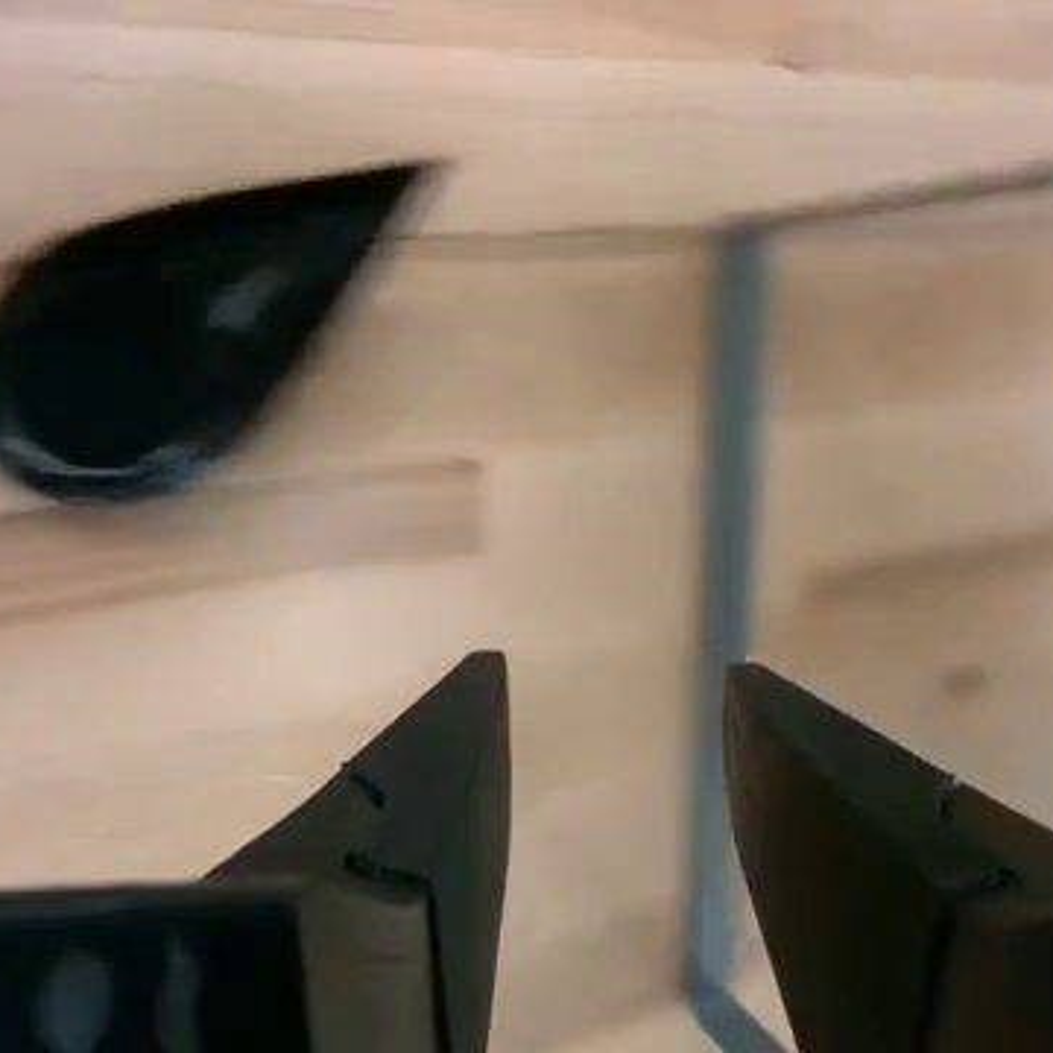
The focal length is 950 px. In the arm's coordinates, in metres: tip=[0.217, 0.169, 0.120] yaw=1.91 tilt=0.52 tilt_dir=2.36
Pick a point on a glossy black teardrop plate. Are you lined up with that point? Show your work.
Glossy black teardrop plate: pixel (156, 323)
Where the gripper would land: (355, 559)
Error right in the picture ~ -0.040 m
Error up in the picture ~ 0.049 m
Picture right, in the arm's axes = (cos(yaw), sin(yaw)) = (cos(1.91), sin(1.91)) = (-0.333, 0.943)
Picture up, in the arm's axes = (-sin(yaw), cos(yaw)) = (-0.943, -0.333)
Move = error right * picture right + error up * picture up = -0.040 * (-0.333, 0.943) + 0.049 * (-0.943, -0.333) = (-0.033, -0.054) m
Target = tip + move = (0.217, 0.169) + (-0.033, -0.054) = (0.184, 0.115) m
Length of the move = sqrt((-0.033)**2 + (-0.054)**2) = 0.063 m
Lined up (within 0.02 m)? 0.063 >= 0.02, so no
